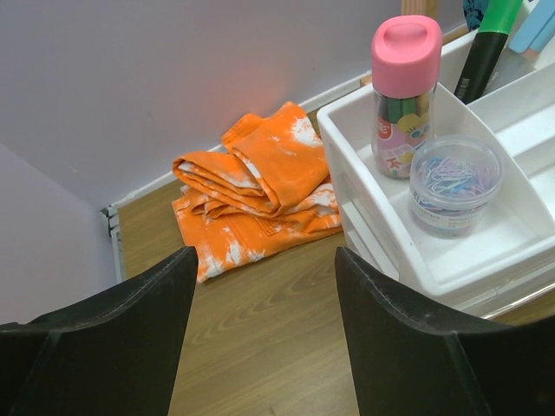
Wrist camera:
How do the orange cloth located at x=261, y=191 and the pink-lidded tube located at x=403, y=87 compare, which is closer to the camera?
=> the pink-lidded tube
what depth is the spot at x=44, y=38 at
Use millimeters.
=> 454 millimeters
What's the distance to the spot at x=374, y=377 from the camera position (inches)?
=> 4 inches
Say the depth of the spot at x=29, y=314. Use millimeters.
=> 430 millimeters
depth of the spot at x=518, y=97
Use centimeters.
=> 27 centimeters
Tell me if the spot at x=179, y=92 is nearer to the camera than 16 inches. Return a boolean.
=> false
